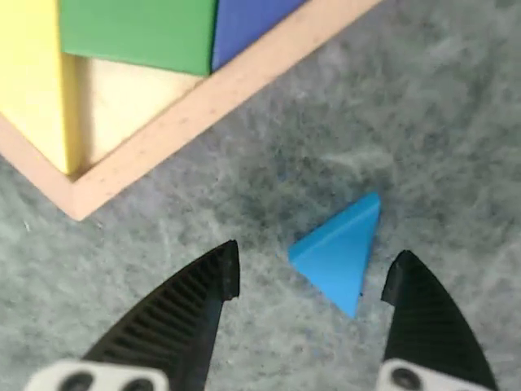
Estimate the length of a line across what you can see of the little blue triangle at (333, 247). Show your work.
Physical span ≈ 2.3 cm
Edge pixels: (300, 239), (370, 256)
Span in pixels = √((370 - 300)² + (256 - 239)²) = 72 px
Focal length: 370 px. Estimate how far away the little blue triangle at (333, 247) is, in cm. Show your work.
Distance from the camera = focal length · physical span / span in pixels = 370 · 2.3 / 72 = 11.8 cm
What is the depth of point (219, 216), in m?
0.12
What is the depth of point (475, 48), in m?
0.10
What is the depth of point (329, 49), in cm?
10.1
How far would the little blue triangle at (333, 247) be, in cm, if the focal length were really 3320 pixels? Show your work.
Distance from the camera = focal length · physical span / span in pixels = 3320 · 2.3 / 72 = 106.1 cm
